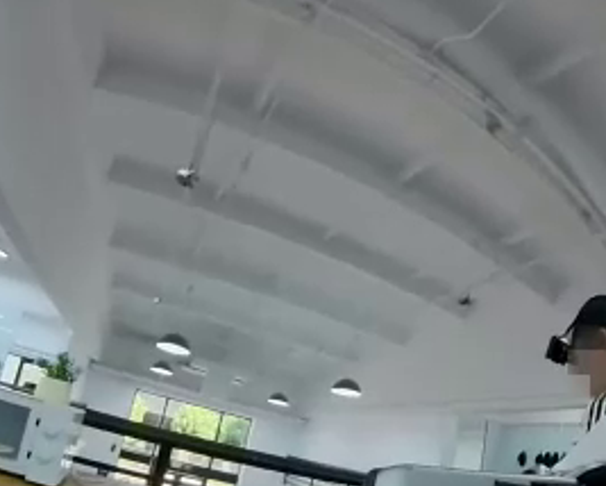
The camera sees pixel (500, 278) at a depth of 4.90 metres.
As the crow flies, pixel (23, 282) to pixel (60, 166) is 3.13 metres.
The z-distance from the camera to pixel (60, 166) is 2.52 metres.
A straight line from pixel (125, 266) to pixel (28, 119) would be 3.56 metres long.
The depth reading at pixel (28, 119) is 1.83 metres.
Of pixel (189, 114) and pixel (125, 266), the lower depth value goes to pixel (189, 114).
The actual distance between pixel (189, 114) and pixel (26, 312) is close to 4.03 metres.
